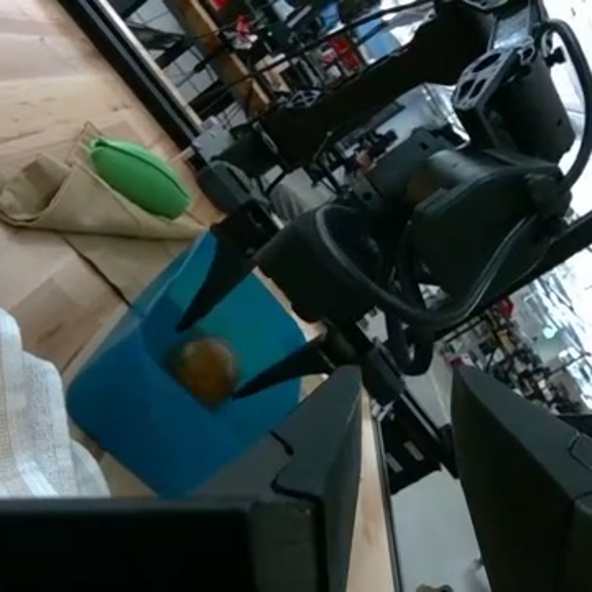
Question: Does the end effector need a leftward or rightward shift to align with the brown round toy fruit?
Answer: left

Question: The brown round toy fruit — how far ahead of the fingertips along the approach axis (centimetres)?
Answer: 19.6 centimeters

